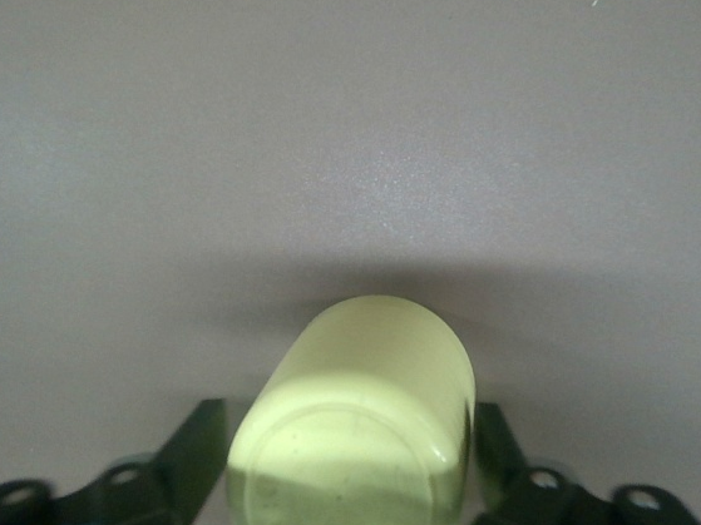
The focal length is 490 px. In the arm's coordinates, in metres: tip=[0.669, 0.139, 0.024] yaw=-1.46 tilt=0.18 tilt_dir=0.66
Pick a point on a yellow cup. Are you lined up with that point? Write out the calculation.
Yellow cup: at (349, 449)
Spot straight below the gripper: (354, 420)
Error right in the image ≈ 0.008 m
Error up in the image ≈ 0.013 m (as if seen from straight overhead; perspective puts the point's pixel below the landing spot)
Image right, in the arm's axes = (cos(yaw), sin(yaw)) = (cos(-1.46), sin(-1.46)) = (0.111, -0.994)
Image up, in the arm's axes = (-sin(yaw), cos(yaw)) = (0.994, 0.111)
Move = error right × image right + error up × image up = 0.008 × (0.111, -0.994) + 0.013 × (0.994, 0.111) = (0.014, -0.007) m
Target = tip + move = (0.669, 0.139) + (0.014, -0.007) = (0.683, 0.132) m
Distance to move = √(0.014² + (-0.007)²) = 0.016 m
Lined up (within 0.02 m)? 0.016 < 0.02, so yes
